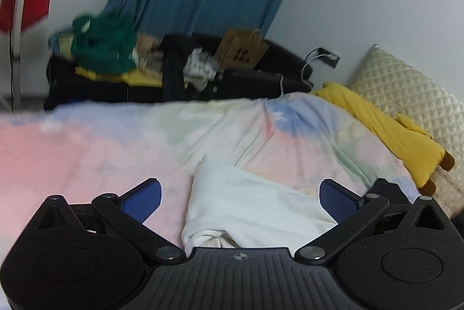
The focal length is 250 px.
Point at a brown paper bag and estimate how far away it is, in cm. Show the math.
Location: (242, 50)
Endpoints: (222, 37), (258, 62)
Size in pixels = sqrt((258 - 222)^2 + (62 - 37)^2) = 44 px
Physical size ≈ 34.6 cm
Depth = focal length * physical size / size in pixels = 250 * 34.6 / 44 = 196.6 cm
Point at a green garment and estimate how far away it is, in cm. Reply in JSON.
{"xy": [104, 47], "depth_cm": 108.8}
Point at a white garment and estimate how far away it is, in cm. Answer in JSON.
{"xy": [255, 206], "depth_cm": 45.4}
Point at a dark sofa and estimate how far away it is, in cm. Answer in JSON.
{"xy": [255, 80], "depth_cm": 139.2}
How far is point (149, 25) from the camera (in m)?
1.473
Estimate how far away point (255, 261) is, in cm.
5.7
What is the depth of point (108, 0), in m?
1.236
